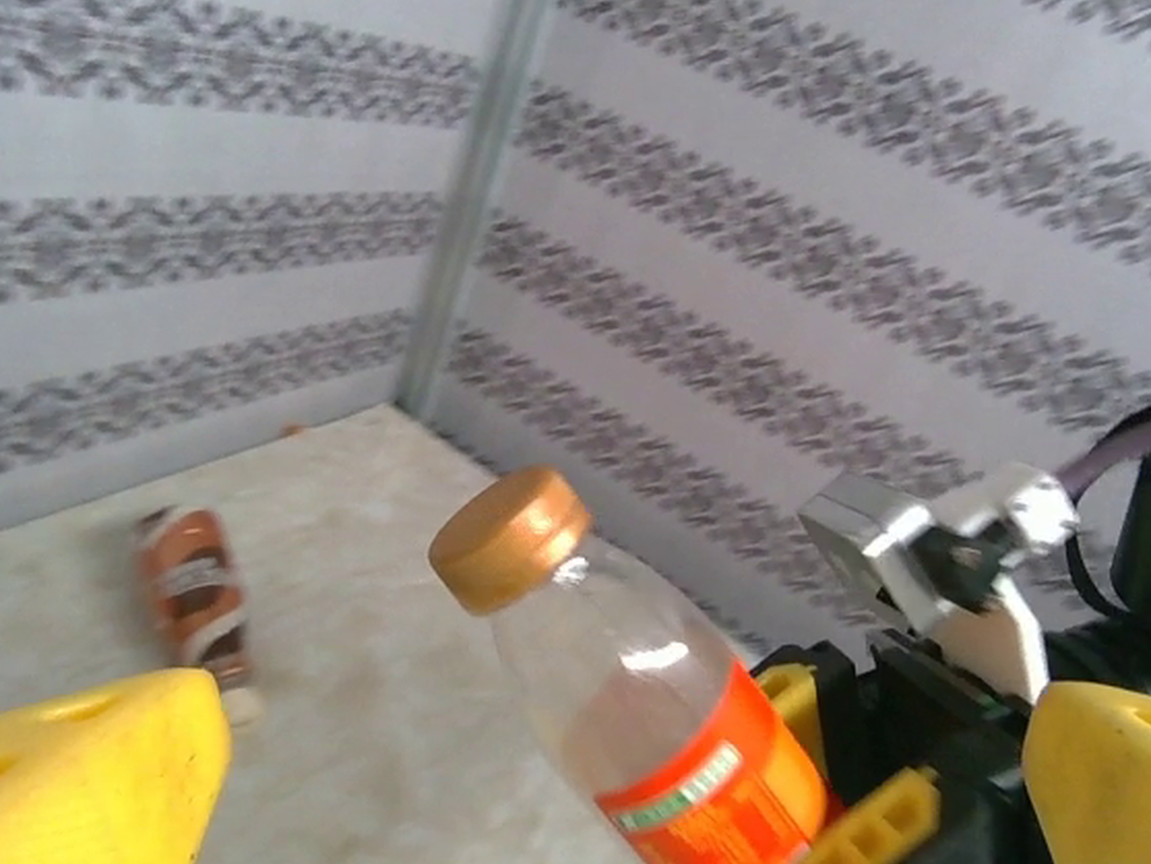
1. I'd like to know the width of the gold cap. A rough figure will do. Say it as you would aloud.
Thirty-nine millimetres.
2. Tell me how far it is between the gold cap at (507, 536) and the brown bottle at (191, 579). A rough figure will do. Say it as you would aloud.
Four hundred nineteen millimetres.
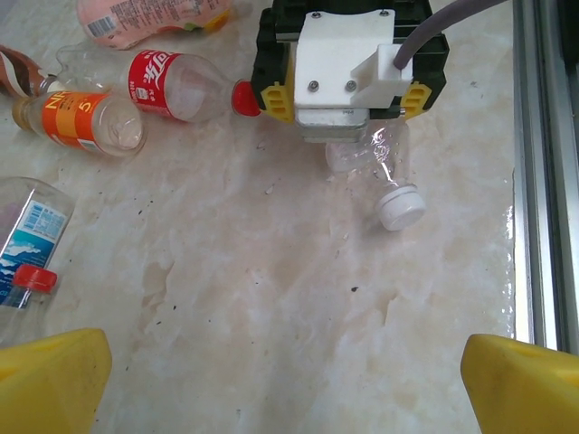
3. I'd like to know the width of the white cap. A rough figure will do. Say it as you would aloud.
Thirty-one millimetres.
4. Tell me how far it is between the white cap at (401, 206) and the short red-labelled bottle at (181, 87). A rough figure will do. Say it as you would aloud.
Two hundred thirty-three millimetres.
